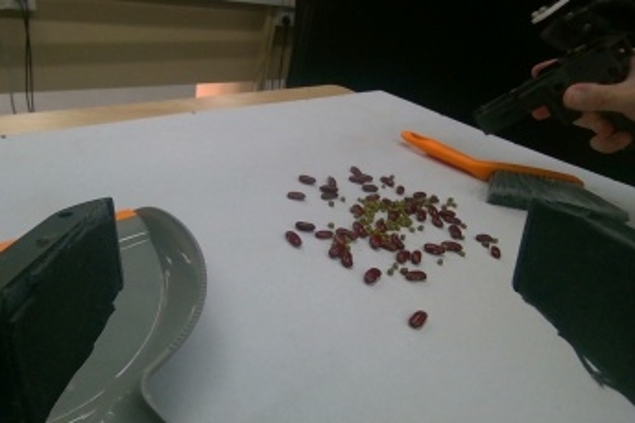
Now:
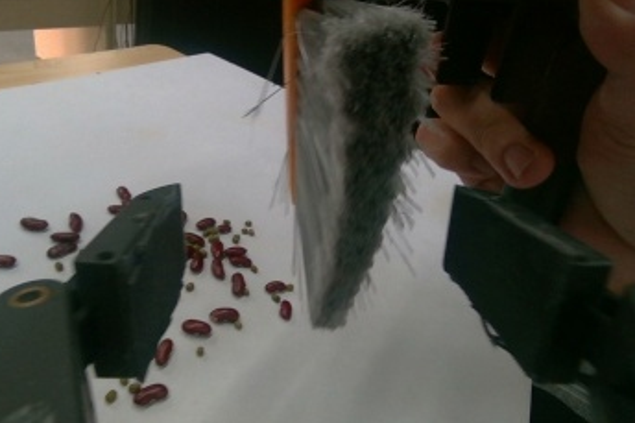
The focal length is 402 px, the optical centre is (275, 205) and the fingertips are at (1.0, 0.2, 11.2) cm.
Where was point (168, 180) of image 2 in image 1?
[384, 167]
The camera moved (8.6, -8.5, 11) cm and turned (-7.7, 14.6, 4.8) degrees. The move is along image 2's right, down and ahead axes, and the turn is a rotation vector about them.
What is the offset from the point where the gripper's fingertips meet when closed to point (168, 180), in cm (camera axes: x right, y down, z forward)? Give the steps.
Match in image 1: (384, 167)
Lens distortion: small
Without the rotation = (384, 167) rotated by (7.7, -14.6, -4.8) degrees = (274, 109)
Disparity in x = 274 − 168 = 106 px
Pixels from centre = 274 − 275 = -1 px
Depth = (focal length × move right − pixels from centre × move ahead) / disparity = (402 × 8.6 − (-1) × 11) / 106 = (3457.2 − (-11)) / 106 = 3468.2 / 106 = 32.7 cm
Right of the camera = (x − centre x) × depth / focal length = (168 − 275) × 32.7 / 402 = -8.7 cm
Down from the camera = (y − centre y) × depth / focal length = (180 − 205) × 32.7 / 402 = -2.0 cm
Offset = (right, down, depth) − fingertips = (-8.7, -2.0, 32.7) − (1.0, 0.2, 11.2) = (-9.7, -2.2, 21.5) cm
Is that point where the fingertips would close? no
